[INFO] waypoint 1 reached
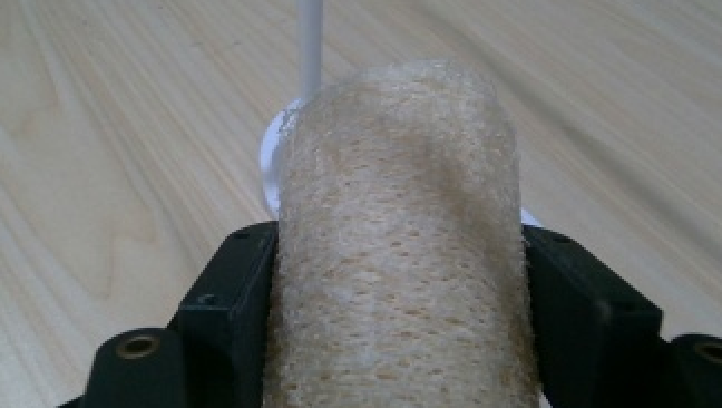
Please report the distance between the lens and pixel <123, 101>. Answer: About 19.7 cm.
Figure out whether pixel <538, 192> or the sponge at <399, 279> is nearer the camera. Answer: The closer one is the sponge at <399, 279>.
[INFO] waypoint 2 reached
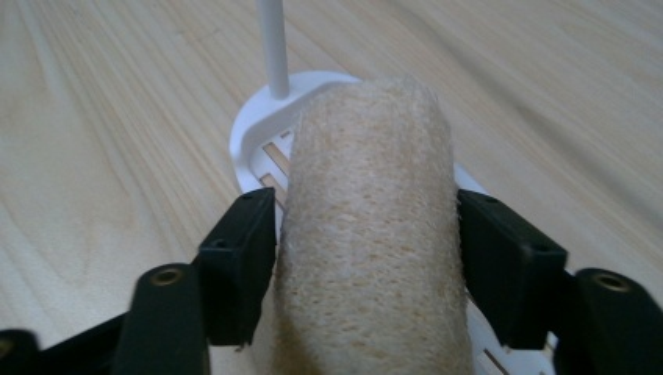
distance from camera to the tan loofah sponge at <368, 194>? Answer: 6.6 cm from the camera.
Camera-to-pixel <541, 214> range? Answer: Roughly 13.5 cm.
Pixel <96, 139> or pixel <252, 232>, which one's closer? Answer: The closer one is pixel <252, 232>.
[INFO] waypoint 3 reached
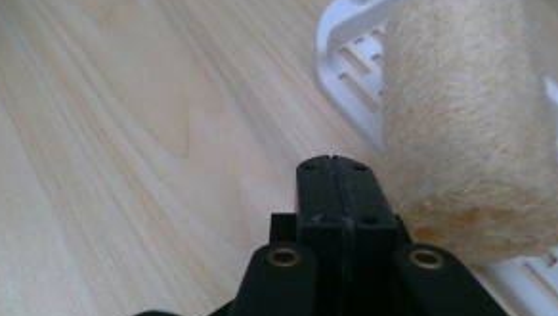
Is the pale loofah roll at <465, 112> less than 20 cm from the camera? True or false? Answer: true
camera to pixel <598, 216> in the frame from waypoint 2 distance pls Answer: Its depth is about 13.6 cm.
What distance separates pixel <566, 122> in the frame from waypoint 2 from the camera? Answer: 15.6 cm or so.
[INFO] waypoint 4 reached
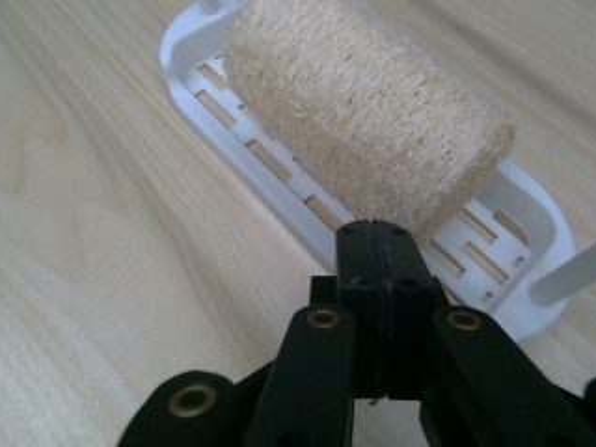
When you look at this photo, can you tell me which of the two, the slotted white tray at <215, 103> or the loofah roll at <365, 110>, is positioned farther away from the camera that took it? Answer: My answer is the slotted white tray.
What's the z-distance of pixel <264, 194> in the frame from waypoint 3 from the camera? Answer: Depth: 14.9 cm.
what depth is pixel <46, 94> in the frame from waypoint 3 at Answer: It's roughly 17.0 cm from the lens.
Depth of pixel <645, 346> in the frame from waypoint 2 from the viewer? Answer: About 4.8 cm.
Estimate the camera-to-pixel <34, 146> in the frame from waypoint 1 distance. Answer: Pixel <34, 146> in the frame from waypoint 1 sits about 18.2 cm away.
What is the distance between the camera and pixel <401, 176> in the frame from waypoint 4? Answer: Its depth is about 11.0 cm.
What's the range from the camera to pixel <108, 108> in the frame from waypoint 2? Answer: Somewhere near 14.4 cm.
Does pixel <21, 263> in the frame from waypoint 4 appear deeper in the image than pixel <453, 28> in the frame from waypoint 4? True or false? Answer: false
